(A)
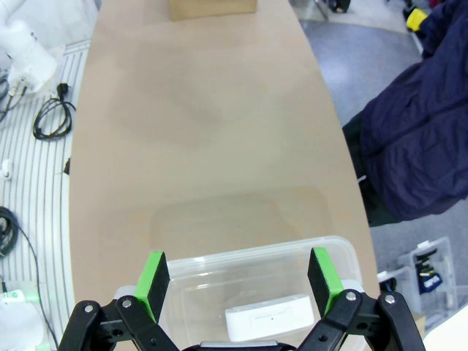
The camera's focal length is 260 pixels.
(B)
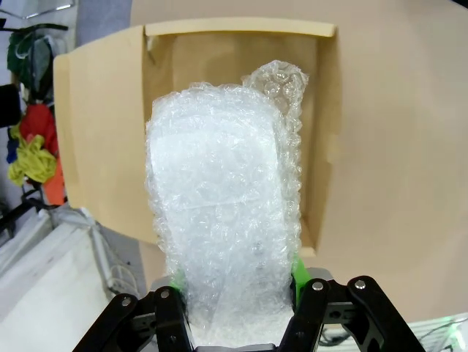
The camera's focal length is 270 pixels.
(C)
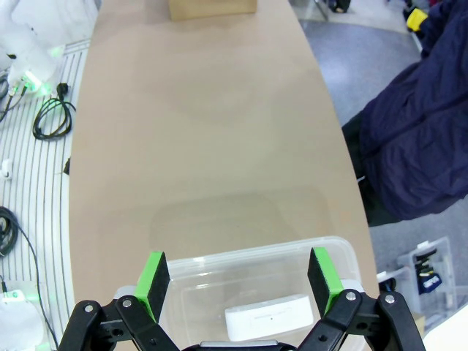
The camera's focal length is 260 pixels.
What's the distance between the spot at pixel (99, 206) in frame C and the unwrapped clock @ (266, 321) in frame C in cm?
~37.2 centimeters
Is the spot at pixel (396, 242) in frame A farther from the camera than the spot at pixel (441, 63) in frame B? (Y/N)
Y
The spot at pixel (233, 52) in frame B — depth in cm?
~29.7 centimeters
